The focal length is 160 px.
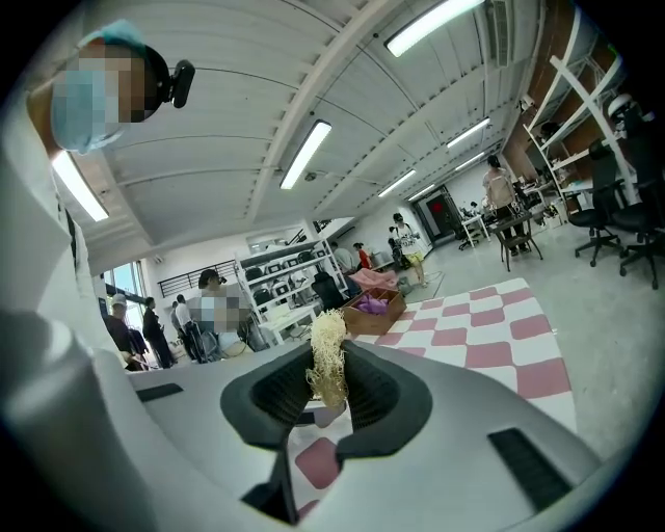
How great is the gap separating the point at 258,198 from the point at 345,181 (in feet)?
6.693

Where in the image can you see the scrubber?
(329, 354)

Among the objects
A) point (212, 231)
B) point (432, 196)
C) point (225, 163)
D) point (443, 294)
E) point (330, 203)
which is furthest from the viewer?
point (432, 196)

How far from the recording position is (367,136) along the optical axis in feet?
7.534

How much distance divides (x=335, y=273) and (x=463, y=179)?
18.920ft

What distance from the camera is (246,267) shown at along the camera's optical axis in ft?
9.228

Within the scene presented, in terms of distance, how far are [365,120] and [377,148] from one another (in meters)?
0.847

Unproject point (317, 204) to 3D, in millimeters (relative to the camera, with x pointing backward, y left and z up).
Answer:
(-4202, 362, 1653)

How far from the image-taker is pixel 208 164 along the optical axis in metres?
1.546

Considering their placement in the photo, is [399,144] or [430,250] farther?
[430,250]

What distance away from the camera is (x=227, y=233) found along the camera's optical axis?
2947mm

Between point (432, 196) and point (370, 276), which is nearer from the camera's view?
point (370, 276)

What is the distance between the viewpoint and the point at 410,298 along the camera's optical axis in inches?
108.60

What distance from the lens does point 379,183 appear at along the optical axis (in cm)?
425.2

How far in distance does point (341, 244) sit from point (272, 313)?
13.860ft

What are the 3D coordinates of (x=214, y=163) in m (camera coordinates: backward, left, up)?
(-1.593, 1.538, 1.327)

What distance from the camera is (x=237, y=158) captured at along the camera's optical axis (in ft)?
5.647

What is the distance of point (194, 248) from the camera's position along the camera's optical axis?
19.341 ft
